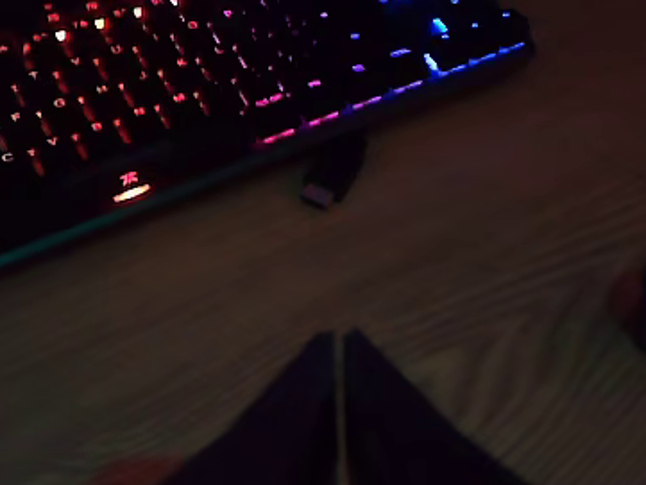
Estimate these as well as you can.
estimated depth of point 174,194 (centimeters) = 34.2
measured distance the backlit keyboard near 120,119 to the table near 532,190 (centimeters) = 19.1
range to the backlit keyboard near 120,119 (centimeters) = 35.0
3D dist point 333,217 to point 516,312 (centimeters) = 8.8
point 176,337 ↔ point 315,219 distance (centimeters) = 8.3
